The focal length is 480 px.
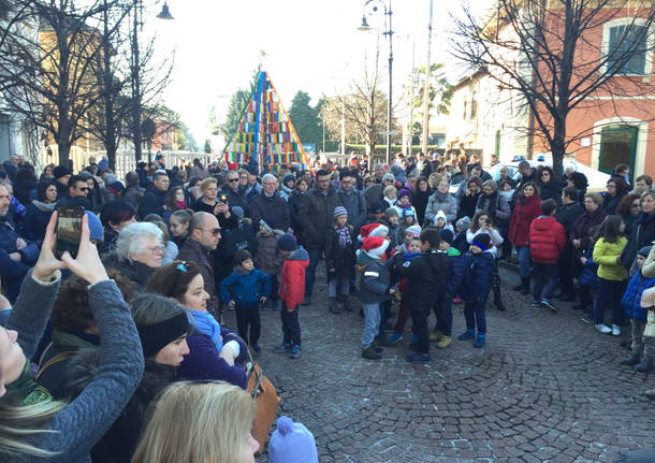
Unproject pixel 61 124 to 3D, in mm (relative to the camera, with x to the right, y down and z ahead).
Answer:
(-5768, -2331, 10430)

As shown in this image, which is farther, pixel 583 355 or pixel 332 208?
pixel 332 208

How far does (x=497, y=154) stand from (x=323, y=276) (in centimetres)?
2069

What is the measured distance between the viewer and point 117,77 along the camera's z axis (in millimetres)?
13328

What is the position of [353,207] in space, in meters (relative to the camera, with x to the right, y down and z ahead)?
(0.45, -0.41, 8.30)

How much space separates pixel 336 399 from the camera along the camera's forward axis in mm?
4730

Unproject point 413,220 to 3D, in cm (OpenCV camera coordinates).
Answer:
(147, -18, 820)

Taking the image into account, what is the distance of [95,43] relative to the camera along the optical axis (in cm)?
1213

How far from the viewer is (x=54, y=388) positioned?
1729 millimetres

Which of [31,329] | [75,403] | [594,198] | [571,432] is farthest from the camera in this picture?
[594,198]

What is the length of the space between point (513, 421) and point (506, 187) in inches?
259

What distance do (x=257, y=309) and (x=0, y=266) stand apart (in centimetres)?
253

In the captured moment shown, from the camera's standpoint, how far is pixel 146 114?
15.9 meters

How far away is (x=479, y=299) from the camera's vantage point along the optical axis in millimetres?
6055

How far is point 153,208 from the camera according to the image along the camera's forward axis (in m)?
7.63

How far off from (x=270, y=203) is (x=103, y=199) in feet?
11.6

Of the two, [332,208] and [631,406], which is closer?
[631,406]

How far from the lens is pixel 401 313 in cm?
618

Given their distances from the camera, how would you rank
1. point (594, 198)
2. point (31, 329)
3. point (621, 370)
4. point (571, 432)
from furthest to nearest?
point (594, 198) → point (621, 370) → point (571, 432) → point (31, 329)

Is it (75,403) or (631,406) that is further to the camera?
(631,406)

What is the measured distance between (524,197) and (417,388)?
16.2 ft

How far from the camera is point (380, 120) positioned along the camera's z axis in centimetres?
3512

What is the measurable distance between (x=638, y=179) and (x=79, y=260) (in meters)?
8.43
